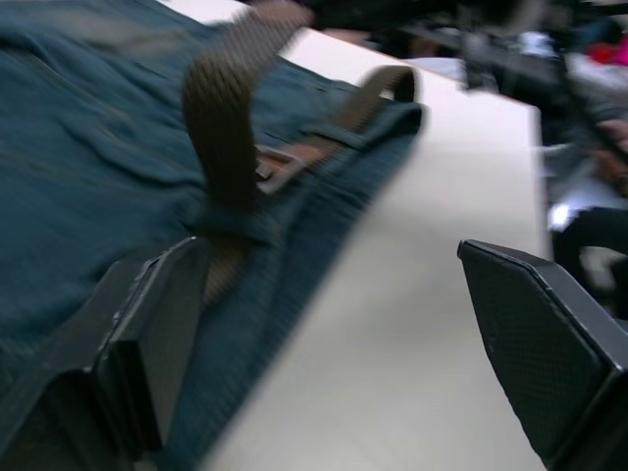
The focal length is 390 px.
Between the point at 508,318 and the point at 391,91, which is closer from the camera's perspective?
the point at 508,318

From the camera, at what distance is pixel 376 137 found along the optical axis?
32.9cm

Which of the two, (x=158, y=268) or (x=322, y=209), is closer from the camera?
(x=158, y=268)

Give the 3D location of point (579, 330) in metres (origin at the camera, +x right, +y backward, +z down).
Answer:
(0.042, -0.060, 0.015)

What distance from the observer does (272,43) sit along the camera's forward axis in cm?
16.2

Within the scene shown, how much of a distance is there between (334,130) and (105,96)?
173mm

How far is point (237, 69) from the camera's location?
0.150m

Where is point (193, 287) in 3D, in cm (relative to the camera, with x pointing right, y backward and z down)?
(-2.7, -8.7, 1.2)

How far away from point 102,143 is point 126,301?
0.722 feet

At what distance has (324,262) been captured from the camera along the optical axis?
22.2cm

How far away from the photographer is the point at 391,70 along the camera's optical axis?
1.220 ft

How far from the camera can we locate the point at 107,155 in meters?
0.237

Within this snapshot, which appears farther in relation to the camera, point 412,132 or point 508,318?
point 412,132

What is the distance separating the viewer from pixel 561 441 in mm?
63

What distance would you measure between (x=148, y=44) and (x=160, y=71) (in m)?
0.070

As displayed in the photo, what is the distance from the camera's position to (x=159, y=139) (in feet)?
0.840

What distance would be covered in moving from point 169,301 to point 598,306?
74mm

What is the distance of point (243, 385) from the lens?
0.509 ft

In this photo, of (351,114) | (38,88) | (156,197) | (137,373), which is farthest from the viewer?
(351,114)

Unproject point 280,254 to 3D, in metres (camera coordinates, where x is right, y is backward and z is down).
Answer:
(-0.018, -0.212, 0.011)

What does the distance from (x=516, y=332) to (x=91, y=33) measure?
42.9 cm

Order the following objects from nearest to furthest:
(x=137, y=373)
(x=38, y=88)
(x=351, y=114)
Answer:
(x=137, y=373) → (x=38, y=88) → (x=351, y=114)
